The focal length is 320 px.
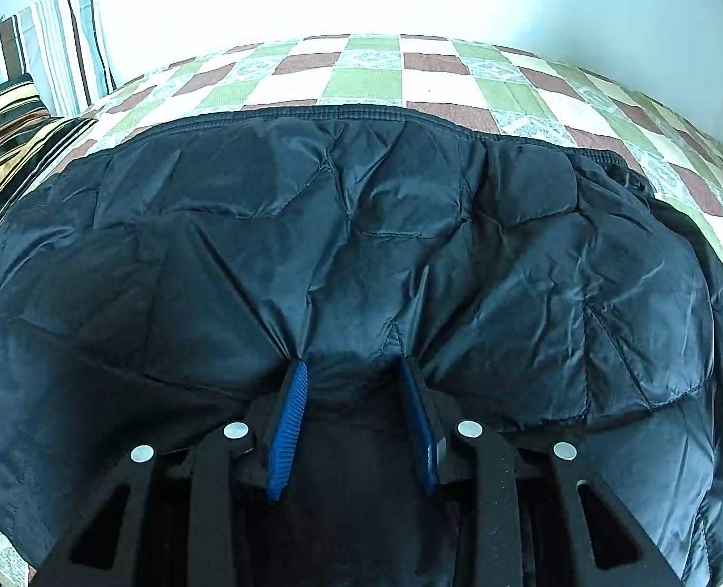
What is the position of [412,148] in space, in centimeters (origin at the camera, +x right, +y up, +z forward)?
(2.9, 8.0, 16.7)

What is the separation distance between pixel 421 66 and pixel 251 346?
1.396ft

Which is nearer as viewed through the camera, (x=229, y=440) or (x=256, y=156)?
(x=229, y=440)

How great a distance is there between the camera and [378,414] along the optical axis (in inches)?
4.53

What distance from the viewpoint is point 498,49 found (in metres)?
0.449

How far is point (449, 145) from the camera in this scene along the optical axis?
172 mm

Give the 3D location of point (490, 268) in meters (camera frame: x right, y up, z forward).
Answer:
(0.057, 0.011, 0.135)

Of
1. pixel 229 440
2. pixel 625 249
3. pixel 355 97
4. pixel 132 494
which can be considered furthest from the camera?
pixel 355 97

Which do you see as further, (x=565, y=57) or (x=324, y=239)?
(x=565, y=57)

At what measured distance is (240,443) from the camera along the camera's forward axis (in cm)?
6.8

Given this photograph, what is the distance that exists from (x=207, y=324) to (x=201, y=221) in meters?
0.059

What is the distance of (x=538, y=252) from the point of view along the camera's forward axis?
0.136 metres

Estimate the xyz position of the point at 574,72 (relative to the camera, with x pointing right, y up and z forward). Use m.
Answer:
(0.414, 0.419, 0.414)

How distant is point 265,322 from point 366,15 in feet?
2.375

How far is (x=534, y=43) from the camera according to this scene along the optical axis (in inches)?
18.58

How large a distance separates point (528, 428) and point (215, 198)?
182 millimetres

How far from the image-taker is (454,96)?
0.308 m

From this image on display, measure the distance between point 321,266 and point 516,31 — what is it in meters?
0.727

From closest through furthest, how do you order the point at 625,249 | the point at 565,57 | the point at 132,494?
the point at 132,494, the point at 625,249, the point at 565,57

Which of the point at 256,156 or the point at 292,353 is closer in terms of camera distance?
the point at 292,353

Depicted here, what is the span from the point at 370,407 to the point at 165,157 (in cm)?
20.0

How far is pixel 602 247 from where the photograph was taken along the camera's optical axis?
0.450 feet

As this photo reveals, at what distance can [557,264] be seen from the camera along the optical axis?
0.439ft
